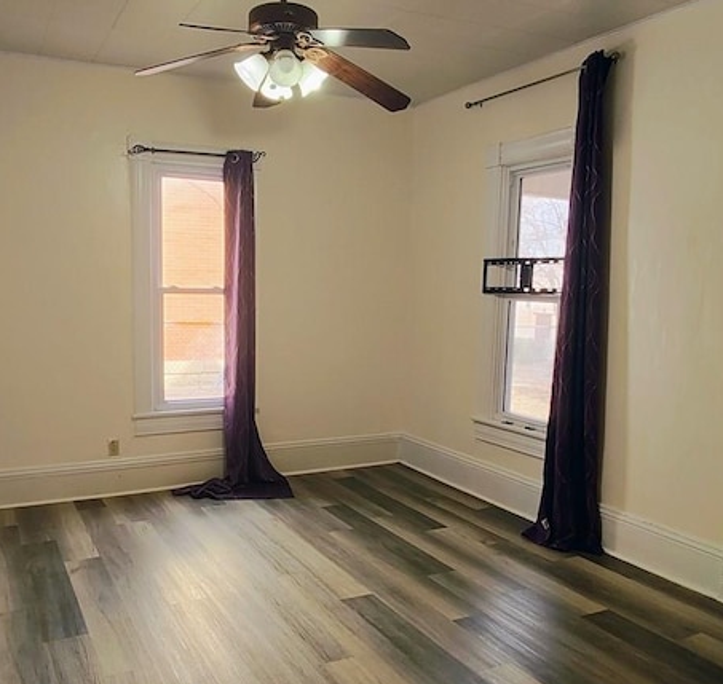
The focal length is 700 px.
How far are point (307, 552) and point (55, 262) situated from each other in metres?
2.30

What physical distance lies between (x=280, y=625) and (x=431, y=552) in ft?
3.61

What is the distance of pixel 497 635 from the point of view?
111 inches

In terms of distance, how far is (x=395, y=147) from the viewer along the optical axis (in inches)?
205

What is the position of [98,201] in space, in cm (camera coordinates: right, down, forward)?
(-162, -86, 421)

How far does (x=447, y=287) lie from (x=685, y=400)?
193 centimetres

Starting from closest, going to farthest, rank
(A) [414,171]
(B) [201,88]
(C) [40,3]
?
(C) [40,3], (B) [201,88], (A) [414,171]

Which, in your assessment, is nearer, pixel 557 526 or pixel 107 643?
pixel 107 643

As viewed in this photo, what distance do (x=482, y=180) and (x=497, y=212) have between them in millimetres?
252

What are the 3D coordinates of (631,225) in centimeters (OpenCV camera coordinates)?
(134, -58, 360)

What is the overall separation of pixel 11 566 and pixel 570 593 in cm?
265

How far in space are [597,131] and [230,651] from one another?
118 inches

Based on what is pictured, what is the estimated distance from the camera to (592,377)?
3.69m

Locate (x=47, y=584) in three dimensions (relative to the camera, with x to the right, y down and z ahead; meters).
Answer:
(-1.44, 1.11, 3.06)

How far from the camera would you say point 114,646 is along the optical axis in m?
2.58

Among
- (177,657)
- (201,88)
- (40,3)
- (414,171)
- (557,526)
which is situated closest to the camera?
(177,657)

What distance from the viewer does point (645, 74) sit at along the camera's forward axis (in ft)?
11.6

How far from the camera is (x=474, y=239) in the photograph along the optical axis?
4.66m

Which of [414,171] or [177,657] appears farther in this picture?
[414,171]

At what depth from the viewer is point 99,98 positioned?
4.17 metres

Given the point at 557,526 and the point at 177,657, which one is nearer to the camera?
the point at 177,657

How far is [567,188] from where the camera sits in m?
4.16

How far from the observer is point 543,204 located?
4333mm
